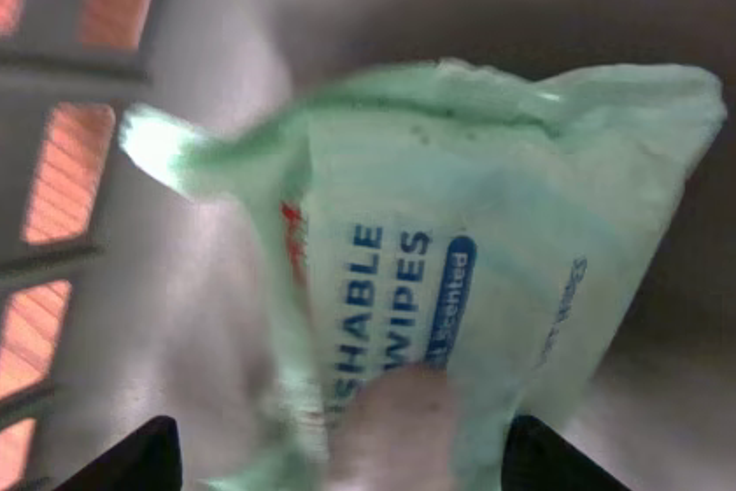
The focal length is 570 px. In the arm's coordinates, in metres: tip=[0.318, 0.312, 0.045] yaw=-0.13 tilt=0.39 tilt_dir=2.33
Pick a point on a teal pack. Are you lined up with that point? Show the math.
Teal pack: at (458, 190)
Going straight down, the gripper lands at: (368, 387)
Error right in the image ~ 0.019 m
Error up in the image ~ 0.045 m
Image right, in the arm's axes = (cos(yaw), sin(yaw)) = (cos(-0.13), sin(-0.13)) = (0.992, -0.130)
Image up, in the arm's axes = (-sin(yaw), cos(yaw)) = (0.130, 0.992)
Move = error right * image right + error up * image up = 0.019 * (0.992, -0.130) + 0.045 * (0.130, 0.992) = (0.025, 0.042) m
Target = tip + move = (0.318, 0.312) + (0.025, 0.042) = (0.343, 0.354) m
Distance to move = sqrt(0.025**2 + 0.042**2) = 0.049 m
Lined up (within 0.02 m)? 0.049 >= 0.02, so no
